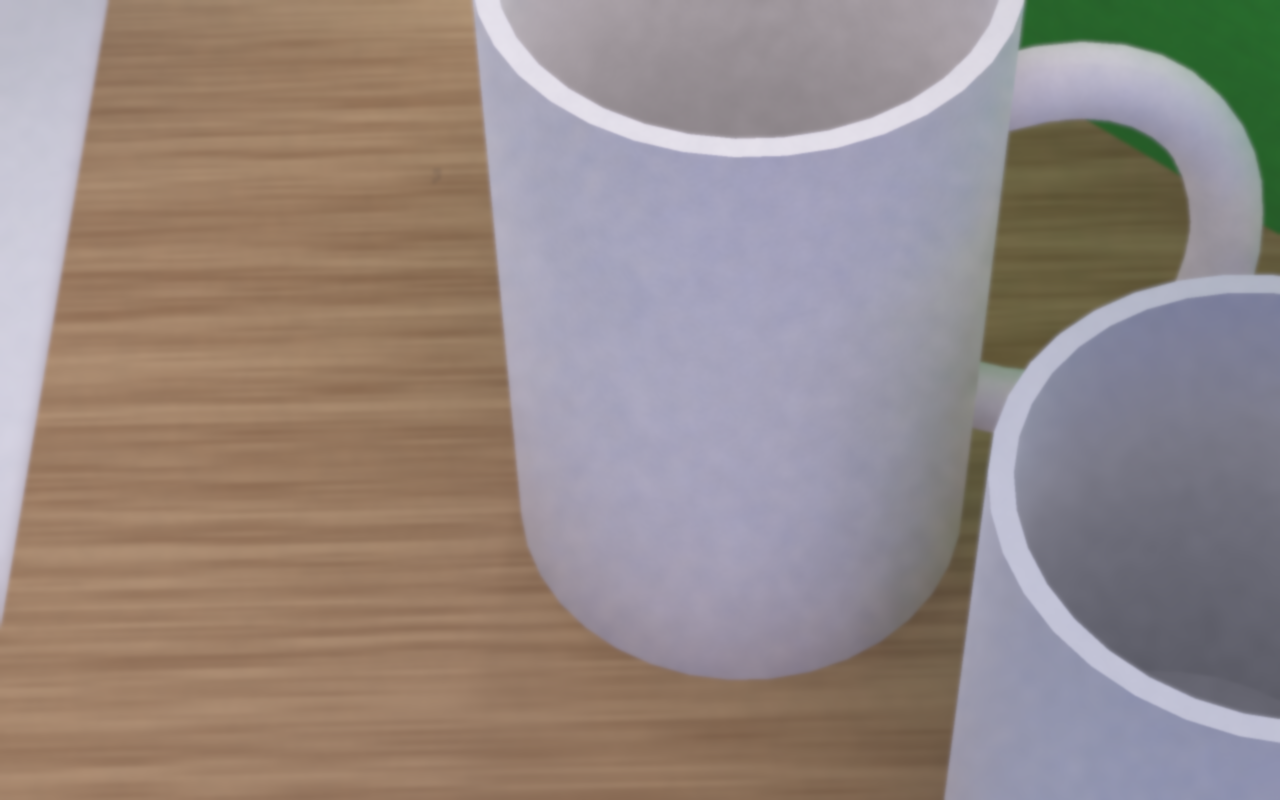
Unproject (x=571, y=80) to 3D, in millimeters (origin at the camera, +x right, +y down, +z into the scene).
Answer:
(-10, -46, 377)

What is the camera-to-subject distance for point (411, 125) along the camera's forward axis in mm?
473

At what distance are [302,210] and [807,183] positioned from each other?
0.17 metres

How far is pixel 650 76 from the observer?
1.274 feet

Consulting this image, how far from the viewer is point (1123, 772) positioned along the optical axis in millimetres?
301

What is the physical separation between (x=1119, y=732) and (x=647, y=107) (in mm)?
137

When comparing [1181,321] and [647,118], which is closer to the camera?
[1181,321]

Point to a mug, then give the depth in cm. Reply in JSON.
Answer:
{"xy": [778, 295], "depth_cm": 32.9}

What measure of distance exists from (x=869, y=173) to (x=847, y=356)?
0.110 ft

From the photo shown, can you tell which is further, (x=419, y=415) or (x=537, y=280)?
(x=419, y=415)

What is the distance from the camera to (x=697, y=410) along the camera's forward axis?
348 mm

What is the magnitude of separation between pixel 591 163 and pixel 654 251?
0.048 feet

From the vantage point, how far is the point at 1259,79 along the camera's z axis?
0.43 m

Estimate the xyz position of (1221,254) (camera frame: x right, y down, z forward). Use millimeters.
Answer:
(80, -20, 361)

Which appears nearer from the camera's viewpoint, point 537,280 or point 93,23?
point 537,280

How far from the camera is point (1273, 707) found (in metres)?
0.39

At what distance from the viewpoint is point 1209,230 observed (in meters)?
0.36

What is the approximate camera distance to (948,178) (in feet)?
1.07
